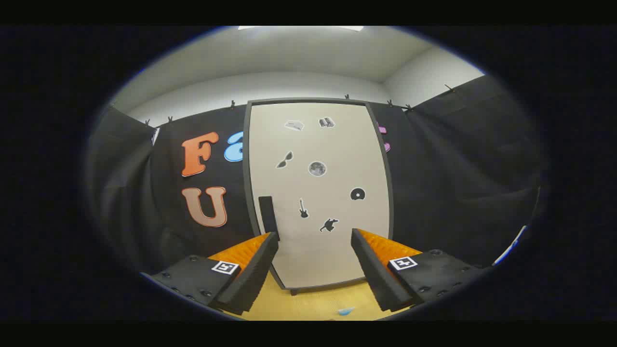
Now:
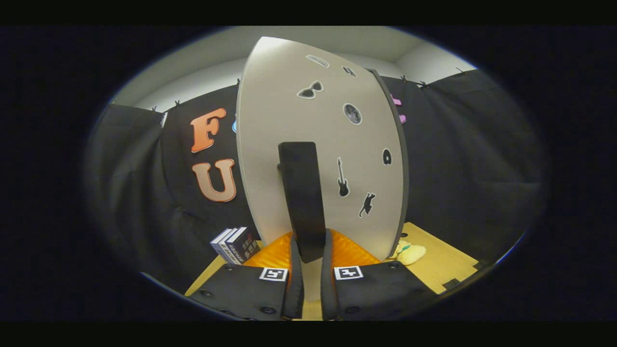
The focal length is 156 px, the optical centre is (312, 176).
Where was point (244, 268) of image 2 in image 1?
on the gripper
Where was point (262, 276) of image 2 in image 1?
on the gripper
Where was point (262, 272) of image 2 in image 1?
on the gripper
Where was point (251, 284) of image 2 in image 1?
on the gripper
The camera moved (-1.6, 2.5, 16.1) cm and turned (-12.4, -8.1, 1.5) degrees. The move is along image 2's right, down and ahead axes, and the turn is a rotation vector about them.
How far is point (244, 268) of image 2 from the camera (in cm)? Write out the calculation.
In image 1: it moves with the camera, so can't triangulate
Depth ≈ 6.8 cm
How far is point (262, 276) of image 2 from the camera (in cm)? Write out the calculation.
In image 1: it moves with the camera, so can't triangulate
Depth ≈ 6.3 cm
